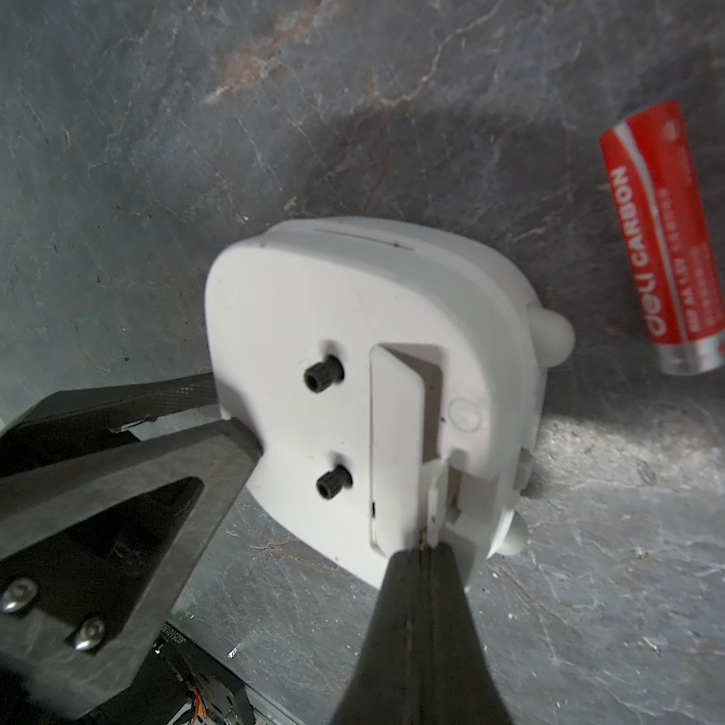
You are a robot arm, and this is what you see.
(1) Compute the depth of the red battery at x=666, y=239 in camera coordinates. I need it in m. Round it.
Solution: 0.08 meters
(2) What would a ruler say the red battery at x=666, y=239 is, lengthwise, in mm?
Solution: 47 millimeters
